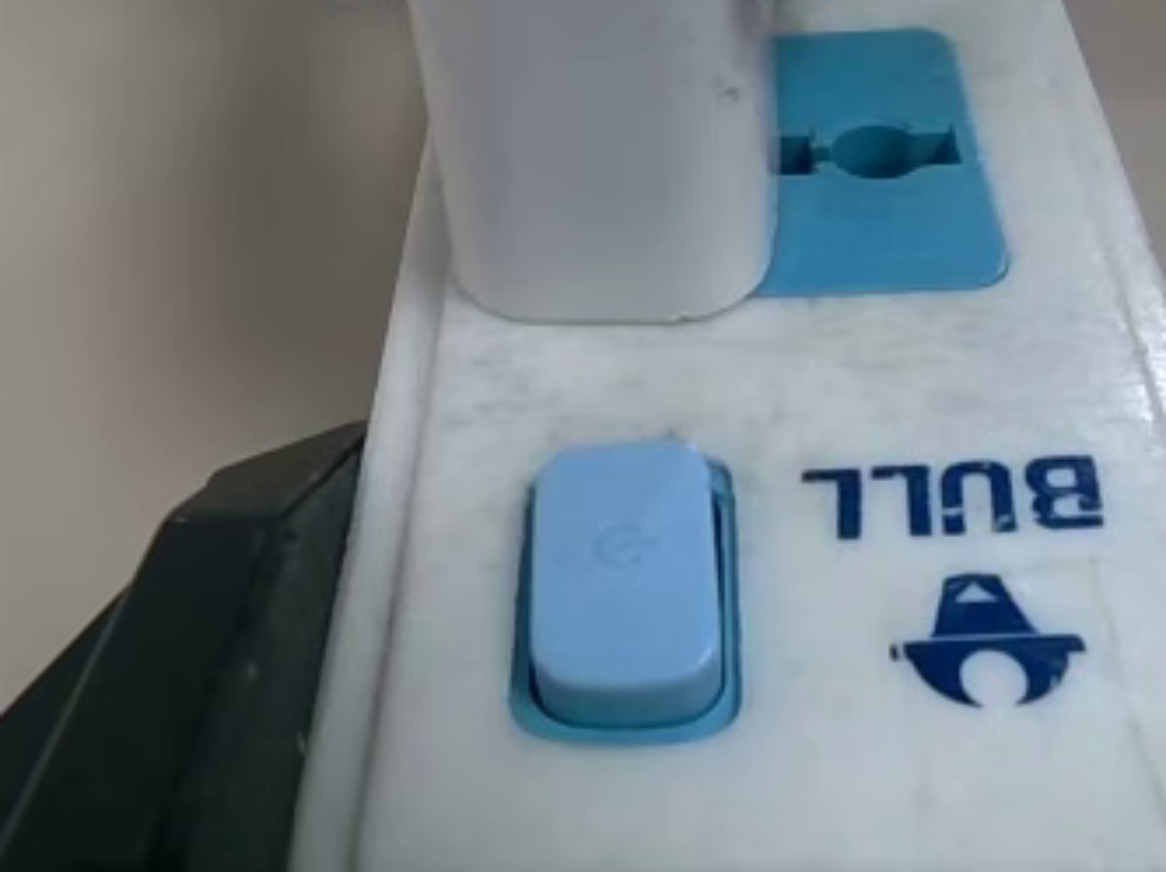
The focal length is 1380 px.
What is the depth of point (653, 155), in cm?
8.7
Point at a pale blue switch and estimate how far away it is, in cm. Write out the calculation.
Location: (621, 628)
Edge pixels: (530, 595), (719, 578)
Size in pixels = √((719 - 530)² + (595 - 578)²) = 190 px
Physical size ≈ 1.1 cm
Distance = focal length × physical size / size in pixels = 1380 × 1.1 / 190 = 8.0 cm
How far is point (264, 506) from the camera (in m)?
0.083
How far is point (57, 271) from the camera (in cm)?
15.4
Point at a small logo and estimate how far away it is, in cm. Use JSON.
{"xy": [978, 621], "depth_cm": 7.8}
